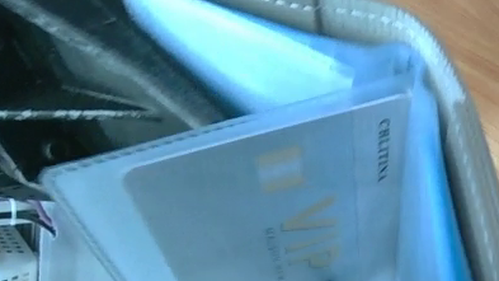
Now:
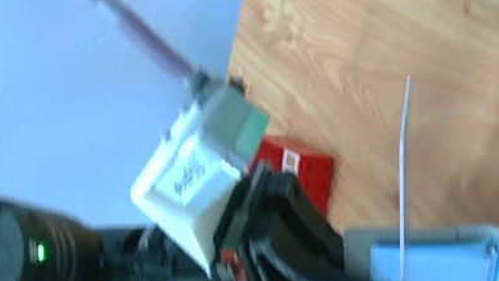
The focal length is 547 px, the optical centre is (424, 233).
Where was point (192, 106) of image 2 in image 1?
out of view
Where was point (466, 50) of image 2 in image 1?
out of view
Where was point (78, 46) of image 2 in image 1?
out of view
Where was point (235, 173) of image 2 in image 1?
out of view
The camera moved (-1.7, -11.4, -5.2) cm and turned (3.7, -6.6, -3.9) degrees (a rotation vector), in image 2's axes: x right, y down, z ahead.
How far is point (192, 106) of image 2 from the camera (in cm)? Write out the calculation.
In image 1: out of view, so can't triangulate
Depth: about 22.0 cm
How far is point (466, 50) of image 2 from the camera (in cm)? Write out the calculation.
In image 1: out of view, so can't triangulate
Depth: about 35.0 cm
